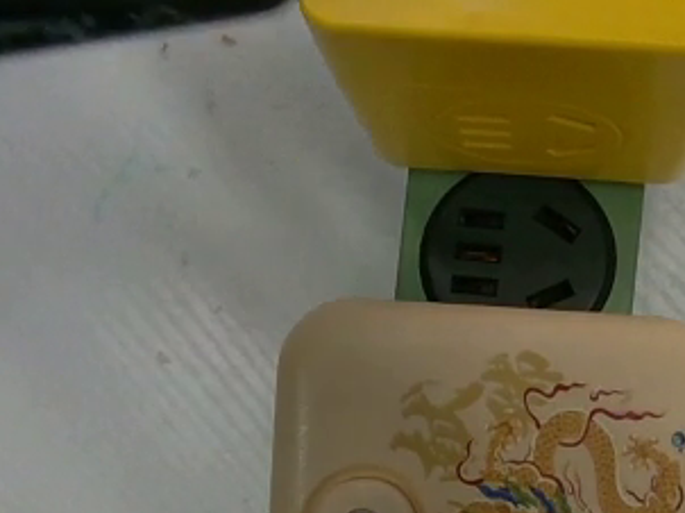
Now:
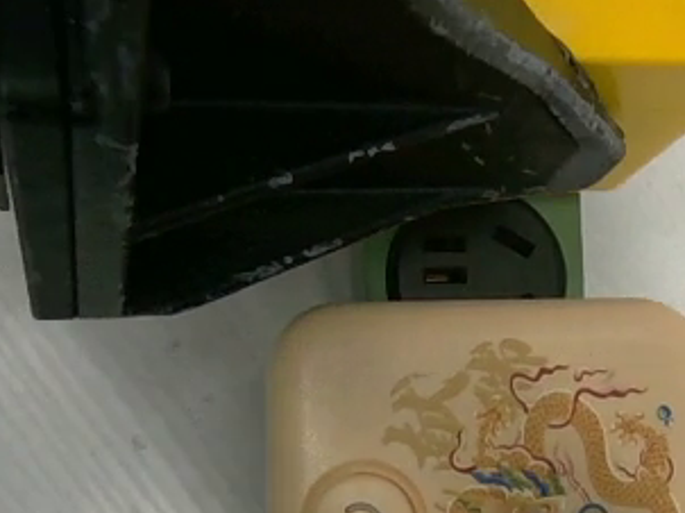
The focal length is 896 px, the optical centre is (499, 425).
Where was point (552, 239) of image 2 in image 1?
moved
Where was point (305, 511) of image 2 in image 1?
moved
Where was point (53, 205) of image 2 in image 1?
moved
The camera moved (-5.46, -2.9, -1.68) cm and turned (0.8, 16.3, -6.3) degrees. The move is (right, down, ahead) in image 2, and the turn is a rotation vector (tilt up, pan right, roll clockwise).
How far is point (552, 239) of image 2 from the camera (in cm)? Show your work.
Match in image 1: it moved, so can't triangulate
Estimated depth ~ 16.4 cm
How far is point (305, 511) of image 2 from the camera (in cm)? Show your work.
Match in image 1: it moved, so can't triangulate
Estimated depth ~ 11.0 cm
